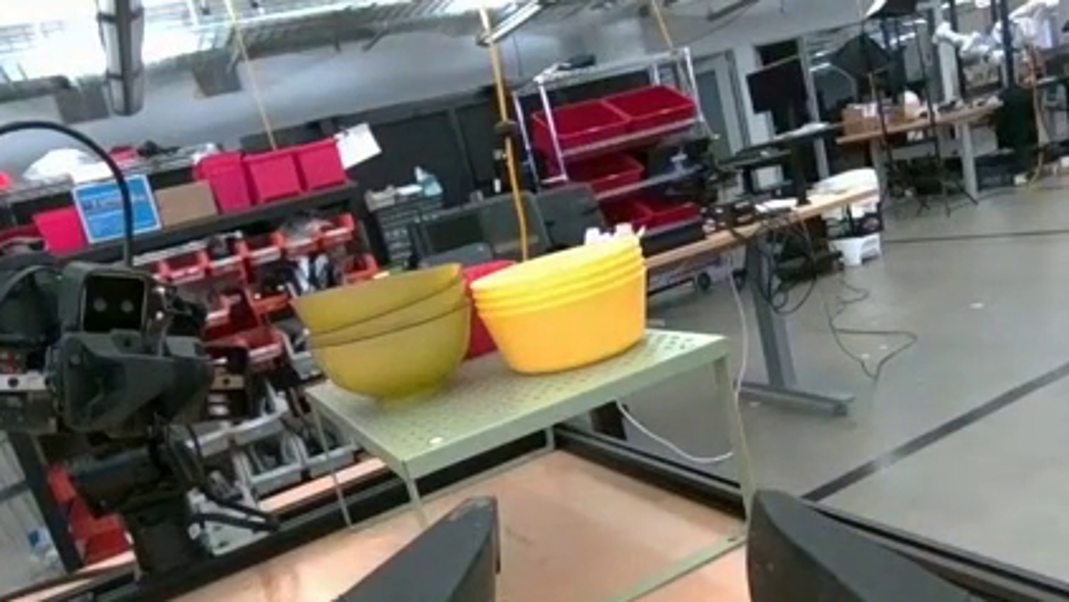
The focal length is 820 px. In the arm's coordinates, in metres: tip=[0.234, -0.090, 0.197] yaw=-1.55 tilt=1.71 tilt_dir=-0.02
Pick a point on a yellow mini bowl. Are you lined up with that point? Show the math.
Yellow mini bowl: pixel (564, 335)
Where the gripper would land, going straight down: below the picture
Error right in the picture ≈ -0.002 m
Error up in the picture ≈ 0.372 m
Picture right, in the arm's axes = (cos(yaw), sin(yaw)) = (cos(-1.55), sin(-1.55)) = (0.021, -1.000)
Picture up, in the arm's axes = (-sin(yaw), cos(yaw)) = (1.000, 0.021)
Move = error right × picture right + error up × picture up = -0.002 × (0.021, -1.000) + 0.372 × (1.000, 0.021) = (0.372, 0.010) m
Target = tip + move = (0.234, -0.090) + (0.372, 0.010) = (0.606, -0.080) m
Length of the move = √(0.372² + 0.010²) = 0.372 m
Lined up (within 0.02 m)? 0.372 ≥ 0.02, so no
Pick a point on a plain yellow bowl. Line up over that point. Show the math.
Plain yellow bowl: pixel (395, 365)
Where the gripper would land, going straight down: below the picture
Error right in the picture ≈ -0.112 m
Error up in the picture ≈ 0.414 m
Picture right, in the arm's axes = (cos(yaw), sin(yaw)) = (cos(-1.55), sin(-1.55)) = (0.021, -1.000)
Picture up, in the arm's axes = (-sin(yaw), cos(yaw)) = (1.000, 0.021)
Move = error right × picture right + error up × picture up = -0.112 × (0.021, -1.000) + 0.414 × (1.000, 0.021) = (0.412, 0.121) m
Target = tip + move = (0.234, -0.090) + (0.412, 0.121) = (0.646, 0.031) m
Length of the move = √(0.412² + 0.121²) = 0.429 m
Lined up to begin with (within 0.02 m)? 0.429 ≥ 0.02, so no
